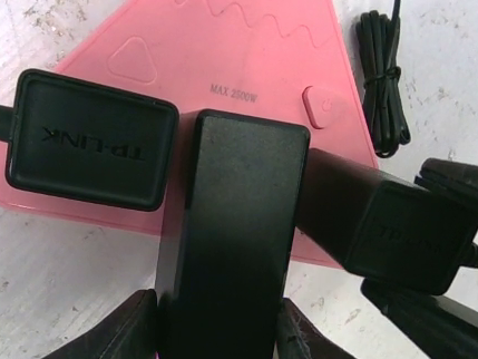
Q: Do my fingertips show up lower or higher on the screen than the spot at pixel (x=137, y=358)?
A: The fingertips are higher in the photo.
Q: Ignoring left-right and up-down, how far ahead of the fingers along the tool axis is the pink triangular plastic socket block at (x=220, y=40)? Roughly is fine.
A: 7 cm or so.
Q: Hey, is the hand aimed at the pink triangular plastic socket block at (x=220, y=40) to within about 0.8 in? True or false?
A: false
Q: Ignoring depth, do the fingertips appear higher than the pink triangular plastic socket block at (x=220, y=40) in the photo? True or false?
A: False.
